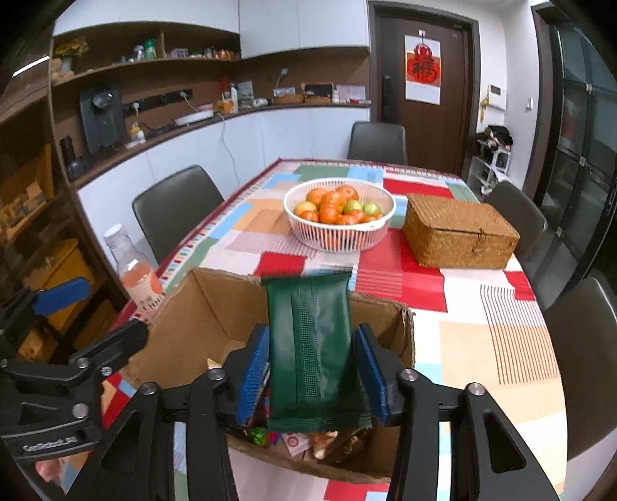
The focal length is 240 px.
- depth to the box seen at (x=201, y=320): 269 millimeters
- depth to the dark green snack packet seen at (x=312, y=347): 110 millimeters
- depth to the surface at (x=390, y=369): 81 millimeters
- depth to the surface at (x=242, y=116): 1459 millimeters
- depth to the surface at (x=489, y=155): 1414 millimeters
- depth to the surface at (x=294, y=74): 1595 millimeters
